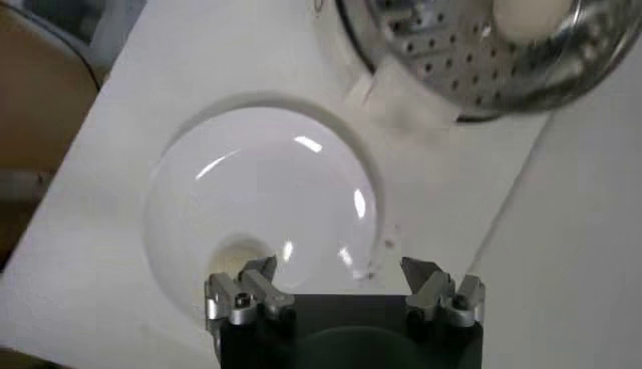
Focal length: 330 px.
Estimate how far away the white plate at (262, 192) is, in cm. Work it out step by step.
Real span ≈ 30.1 cm
Edges: (145, 234), (366, 176)
Apparent span = √((366 - 145)² + (234 - 176)²) = 228 px
Depth = focal length × real span / apparent span = 330 × 30.1 / 228 = 43.6 cm
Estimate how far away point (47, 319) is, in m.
0.423
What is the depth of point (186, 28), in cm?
42.2
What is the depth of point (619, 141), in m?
0.493
